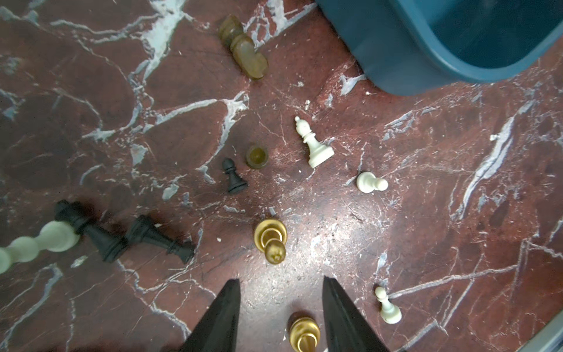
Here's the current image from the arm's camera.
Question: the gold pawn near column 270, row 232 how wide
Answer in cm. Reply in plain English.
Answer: A grasp on the gold pawn near column 270, row 232 requires a jaw opening of about 2.3 centimeters.

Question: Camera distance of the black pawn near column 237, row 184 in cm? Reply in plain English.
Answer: The camera sees the black pawn near column 237, row 184 at a depth of 13.4 centimeters.

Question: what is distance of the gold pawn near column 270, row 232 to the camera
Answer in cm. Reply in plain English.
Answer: Along the camera's viewing axis, the gold pawn near column 270, row 232 is 14.2 centimeters out.

